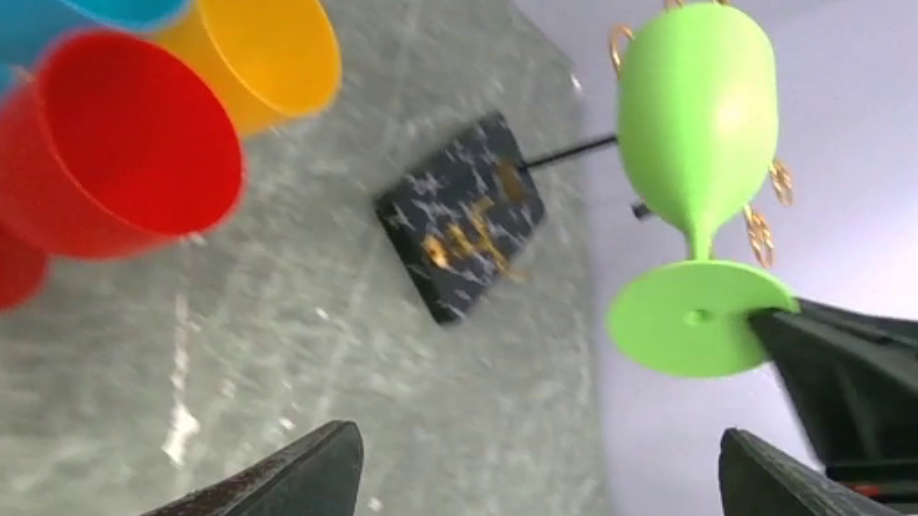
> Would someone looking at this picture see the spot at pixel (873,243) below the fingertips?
No.
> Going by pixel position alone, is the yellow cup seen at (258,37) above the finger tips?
Yes.
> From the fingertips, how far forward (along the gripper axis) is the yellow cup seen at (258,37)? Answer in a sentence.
Along the tool axis, the yellow cup seen at (258,37) sits beyond the tool tip by 295 mm.
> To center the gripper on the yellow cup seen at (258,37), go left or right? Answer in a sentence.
Compared with the jaws, the yellow cup seen at (258,37) is off to the left.
